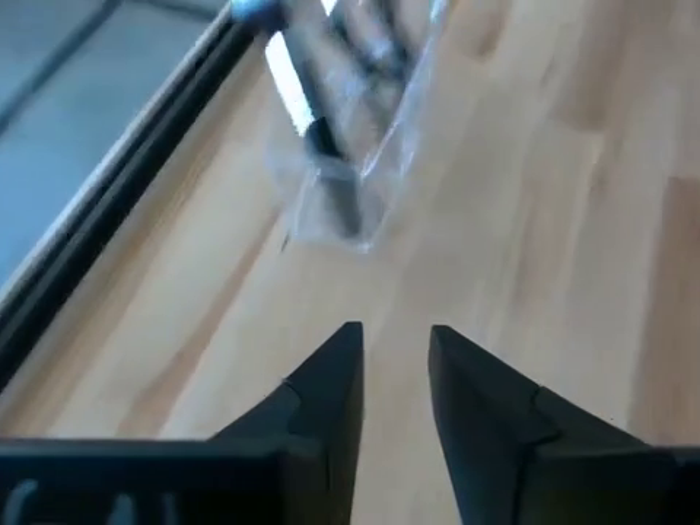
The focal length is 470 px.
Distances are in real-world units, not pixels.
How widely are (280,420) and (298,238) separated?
239mm

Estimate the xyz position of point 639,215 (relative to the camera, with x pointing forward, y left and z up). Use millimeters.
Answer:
(286, -179, 29)

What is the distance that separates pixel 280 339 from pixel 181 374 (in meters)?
0.06

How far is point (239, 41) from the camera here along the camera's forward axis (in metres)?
0.38

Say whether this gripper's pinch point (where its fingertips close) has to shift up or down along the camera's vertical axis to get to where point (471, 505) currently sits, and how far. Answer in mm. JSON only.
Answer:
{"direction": "down", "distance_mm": 21}

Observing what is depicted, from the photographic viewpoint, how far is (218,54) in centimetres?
36.0

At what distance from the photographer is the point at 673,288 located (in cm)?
26.3

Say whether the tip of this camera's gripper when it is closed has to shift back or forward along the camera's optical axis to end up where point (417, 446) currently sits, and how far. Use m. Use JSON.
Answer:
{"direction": "forward", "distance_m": 0.127}

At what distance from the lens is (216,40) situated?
1.196 feet

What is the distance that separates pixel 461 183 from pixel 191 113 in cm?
20.0

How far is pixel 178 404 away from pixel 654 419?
0.811 ft

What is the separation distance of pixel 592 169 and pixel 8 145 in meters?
1.77

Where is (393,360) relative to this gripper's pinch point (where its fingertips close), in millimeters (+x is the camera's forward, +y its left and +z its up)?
(148, -11, -33)

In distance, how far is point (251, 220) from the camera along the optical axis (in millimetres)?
306

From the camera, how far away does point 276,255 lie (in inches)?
11.52

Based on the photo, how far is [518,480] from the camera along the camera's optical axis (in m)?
0.06

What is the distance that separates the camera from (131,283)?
29.2 cm

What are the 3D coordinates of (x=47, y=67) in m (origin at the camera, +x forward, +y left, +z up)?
(1.683, 1.065, 0.685)

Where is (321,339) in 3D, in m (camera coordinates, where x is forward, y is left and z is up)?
(0.266, 0.016, -0.043)

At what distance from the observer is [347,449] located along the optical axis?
6.9 cm

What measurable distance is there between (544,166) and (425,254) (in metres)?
0.10

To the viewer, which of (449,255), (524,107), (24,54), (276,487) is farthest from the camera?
(24,54)

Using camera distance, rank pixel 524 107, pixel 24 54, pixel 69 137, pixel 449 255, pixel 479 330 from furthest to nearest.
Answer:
1. pixel 24 54
2. pixel 69 137
3. pixel 524 107
4. pixel 449 255
5. pixel 479 330

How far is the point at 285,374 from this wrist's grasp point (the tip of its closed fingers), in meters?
0.16

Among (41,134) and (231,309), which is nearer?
(231,309)

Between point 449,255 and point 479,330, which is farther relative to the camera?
point 449,255

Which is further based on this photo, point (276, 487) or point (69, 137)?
point (69, 137)
